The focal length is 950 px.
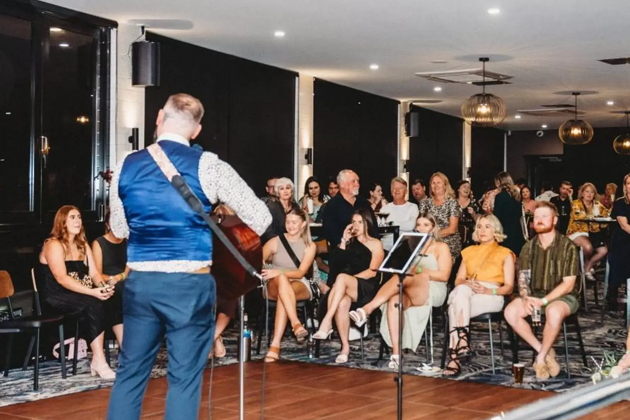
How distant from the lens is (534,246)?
6556 mm

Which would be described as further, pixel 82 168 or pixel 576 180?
pixel 576 180

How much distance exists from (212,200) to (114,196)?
44 cm

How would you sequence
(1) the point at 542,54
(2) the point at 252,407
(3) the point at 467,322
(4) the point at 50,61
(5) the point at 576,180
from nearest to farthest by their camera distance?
(2) the point at 252,407
(3) the point at 467,322
(4) the point at 50,61
(1) the point at 542,54
(5) the point at 576,180

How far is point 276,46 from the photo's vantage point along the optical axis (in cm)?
995

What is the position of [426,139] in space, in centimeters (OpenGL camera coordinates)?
(190, 120, -1609)

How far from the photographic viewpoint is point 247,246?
157 inches

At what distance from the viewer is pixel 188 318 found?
3.73 m

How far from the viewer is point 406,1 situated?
7720 mm

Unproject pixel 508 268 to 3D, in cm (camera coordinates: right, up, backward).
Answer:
(134, -41, -653)

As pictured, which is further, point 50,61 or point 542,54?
point 542,54

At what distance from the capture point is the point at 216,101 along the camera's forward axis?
10.2m

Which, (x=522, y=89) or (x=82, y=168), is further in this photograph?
(x=522, y=89)

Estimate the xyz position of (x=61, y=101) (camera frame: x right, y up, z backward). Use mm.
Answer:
(-2138, 913, -8045)

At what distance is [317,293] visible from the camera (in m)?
8.05

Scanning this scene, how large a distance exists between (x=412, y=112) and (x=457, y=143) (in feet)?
9.34

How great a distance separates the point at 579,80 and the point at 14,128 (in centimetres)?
777

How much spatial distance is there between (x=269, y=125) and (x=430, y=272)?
4793 mm

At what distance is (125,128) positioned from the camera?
343 inches

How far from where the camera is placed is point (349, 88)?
43.8 ft

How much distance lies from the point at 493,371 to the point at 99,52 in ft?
14.7

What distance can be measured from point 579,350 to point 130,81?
462 cm

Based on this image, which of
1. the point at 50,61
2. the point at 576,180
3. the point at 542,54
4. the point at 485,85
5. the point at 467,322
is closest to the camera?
the point at 467,322
